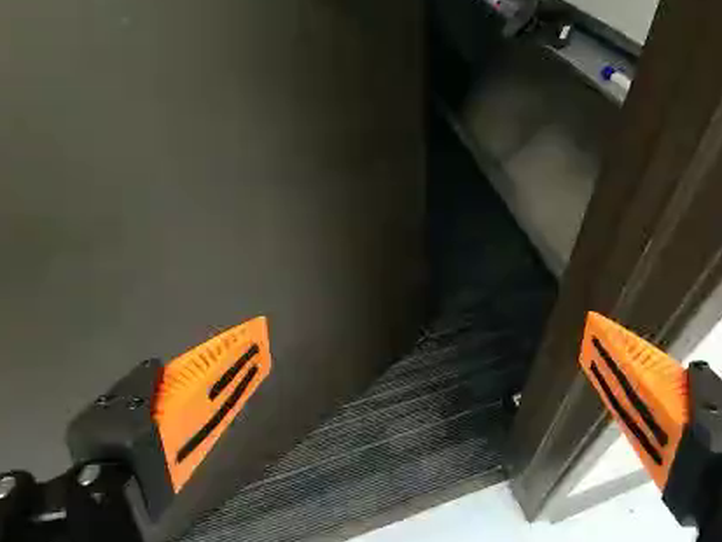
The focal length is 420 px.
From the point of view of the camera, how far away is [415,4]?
511 mm

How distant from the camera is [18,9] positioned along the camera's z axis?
33.3cm

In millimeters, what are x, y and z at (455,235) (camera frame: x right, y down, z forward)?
(315, -123, 1359)

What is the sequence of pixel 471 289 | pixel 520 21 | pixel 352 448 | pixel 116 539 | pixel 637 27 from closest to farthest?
pixel 116 539 < pixel 637 27 < pixel 520 21 < pixel 352 448 < pixel 471 289

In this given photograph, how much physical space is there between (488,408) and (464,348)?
0.16 metres

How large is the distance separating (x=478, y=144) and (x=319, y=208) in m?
1.15

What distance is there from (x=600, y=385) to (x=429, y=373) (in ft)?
3.06

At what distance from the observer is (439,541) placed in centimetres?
90.2

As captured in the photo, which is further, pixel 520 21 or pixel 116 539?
pixel 520 21

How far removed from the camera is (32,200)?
424 mm

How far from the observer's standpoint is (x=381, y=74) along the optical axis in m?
0.55

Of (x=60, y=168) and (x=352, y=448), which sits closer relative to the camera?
(x=60, y=168)

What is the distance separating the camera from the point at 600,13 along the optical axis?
667 millimetres

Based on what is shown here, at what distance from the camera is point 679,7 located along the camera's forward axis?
0.23 meters

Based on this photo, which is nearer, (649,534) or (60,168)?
(60,168)

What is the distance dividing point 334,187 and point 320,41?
21.1cm

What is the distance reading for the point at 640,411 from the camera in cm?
13.1

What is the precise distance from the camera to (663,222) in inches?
11.27

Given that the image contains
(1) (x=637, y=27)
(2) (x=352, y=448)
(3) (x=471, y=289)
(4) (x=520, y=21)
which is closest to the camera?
(1) (x=637, y=27)

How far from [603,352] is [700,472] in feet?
0.19

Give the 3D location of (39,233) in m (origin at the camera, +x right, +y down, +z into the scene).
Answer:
(-0.309, -0.039, 0.446)

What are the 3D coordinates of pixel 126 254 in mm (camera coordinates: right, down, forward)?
(-260, -22, 509)

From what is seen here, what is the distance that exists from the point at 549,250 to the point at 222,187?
96.7 cm
